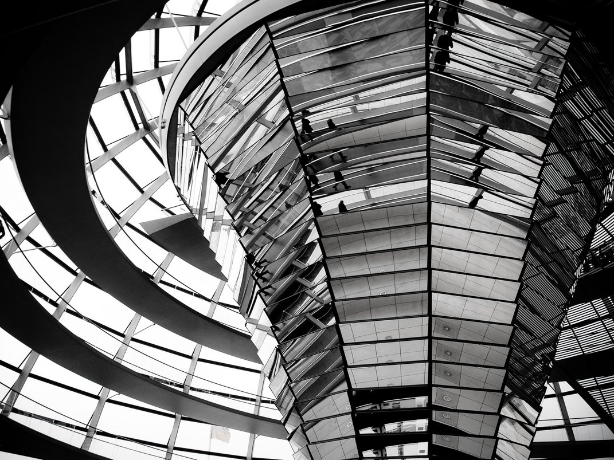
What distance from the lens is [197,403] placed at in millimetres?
20023

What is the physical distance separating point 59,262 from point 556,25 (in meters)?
17.2

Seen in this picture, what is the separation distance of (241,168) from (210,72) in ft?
7.85

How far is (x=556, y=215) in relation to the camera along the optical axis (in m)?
12.7

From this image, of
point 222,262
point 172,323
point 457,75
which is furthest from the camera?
point 172,323

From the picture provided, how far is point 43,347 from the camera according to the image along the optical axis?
1707 centimetres

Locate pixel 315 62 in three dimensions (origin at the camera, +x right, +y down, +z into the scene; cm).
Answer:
(16, -338, 1070)

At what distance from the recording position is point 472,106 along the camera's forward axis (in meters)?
11.1

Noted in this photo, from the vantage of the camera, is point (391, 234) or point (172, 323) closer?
point (391, 234)

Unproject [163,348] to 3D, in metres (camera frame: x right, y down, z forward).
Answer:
(-6.52, 5.38, 23.90)

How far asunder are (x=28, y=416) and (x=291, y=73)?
1356 centimetres

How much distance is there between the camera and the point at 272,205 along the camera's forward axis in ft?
40.8

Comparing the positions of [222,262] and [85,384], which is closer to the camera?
[222,262]

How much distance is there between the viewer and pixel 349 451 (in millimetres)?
12152

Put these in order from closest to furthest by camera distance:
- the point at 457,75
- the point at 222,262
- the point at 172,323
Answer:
the point at 457,75
the point at 222,262
the point at 172,323

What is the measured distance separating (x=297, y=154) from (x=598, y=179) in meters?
7.52

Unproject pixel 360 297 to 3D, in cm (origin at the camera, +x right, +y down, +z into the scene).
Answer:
(116, 148, 1160)

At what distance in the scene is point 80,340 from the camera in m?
17.0

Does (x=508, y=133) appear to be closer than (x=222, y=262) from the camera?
Yes

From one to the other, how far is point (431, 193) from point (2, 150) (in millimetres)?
11007

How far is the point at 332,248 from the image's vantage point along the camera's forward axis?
1161 centimetres

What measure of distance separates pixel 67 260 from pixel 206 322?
5611 mm

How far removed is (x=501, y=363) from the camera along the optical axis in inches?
461
